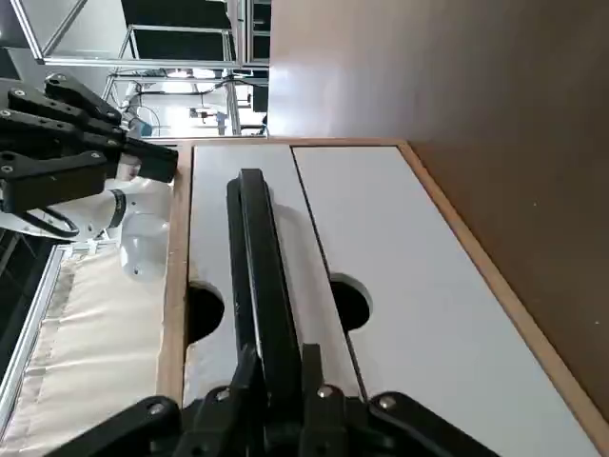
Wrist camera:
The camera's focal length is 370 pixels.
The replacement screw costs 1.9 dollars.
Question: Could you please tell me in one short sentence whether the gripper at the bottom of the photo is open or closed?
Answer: The gripper appears to be closed.

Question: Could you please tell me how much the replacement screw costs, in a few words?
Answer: 1.9 dollars

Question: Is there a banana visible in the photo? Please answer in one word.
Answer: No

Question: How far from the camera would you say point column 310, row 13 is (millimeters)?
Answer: 668 millimetres.

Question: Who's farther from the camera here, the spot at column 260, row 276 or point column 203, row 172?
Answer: Point column 203, row 172.

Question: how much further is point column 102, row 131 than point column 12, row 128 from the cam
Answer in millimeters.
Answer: 35 millimetres.

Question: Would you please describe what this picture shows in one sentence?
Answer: A black robot gripper is in front of white panels with dark round cutouts and a wood-coloured frame, with another robot arm and a metal frame on the left.

